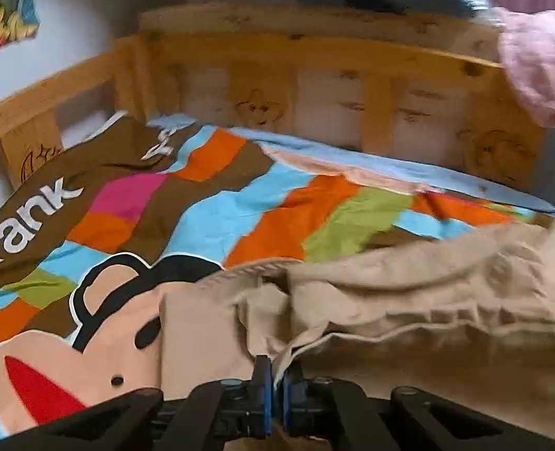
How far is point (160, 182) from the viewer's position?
530mm

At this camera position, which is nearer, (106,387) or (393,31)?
(106,387)

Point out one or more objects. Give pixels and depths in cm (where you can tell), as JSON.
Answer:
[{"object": "wooden headboard", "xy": [324, 61], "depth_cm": 61.6}, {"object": "tan garment", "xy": [454, 295]}, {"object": "colourful bedsheet", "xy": [219, 217], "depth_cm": 51.2}]

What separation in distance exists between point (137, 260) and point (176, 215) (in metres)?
0.077

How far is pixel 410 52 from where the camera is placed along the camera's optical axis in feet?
1.776

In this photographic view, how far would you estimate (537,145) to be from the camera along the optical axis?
51.9 centimetres

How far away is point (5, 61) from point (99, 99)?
226mm

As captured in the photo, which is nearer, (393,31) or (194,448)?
(194,448)

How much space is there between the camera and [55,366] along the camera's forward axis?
1.144 ft

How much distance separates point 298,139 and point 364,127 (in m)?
0.127

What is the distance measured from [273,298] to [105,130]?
1.707 ft

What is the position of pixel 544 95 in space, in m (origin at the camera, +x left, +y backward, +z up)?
(-0.380, -0.437, 0.199)

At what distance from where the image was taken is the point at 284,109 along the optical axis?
2.324 feet

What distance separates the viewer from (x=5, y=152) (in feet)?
1.717

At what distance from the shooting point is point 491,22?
476 millimetres

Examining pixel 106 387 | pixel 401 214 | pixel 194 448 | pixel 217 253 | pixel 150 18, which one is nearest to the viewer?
pixel 194 448

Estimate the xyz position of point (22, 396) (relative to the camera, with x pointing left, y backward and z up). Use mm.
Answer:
(270, -312, -171)

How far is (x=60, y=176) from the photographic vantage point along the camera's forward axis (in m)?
0.556
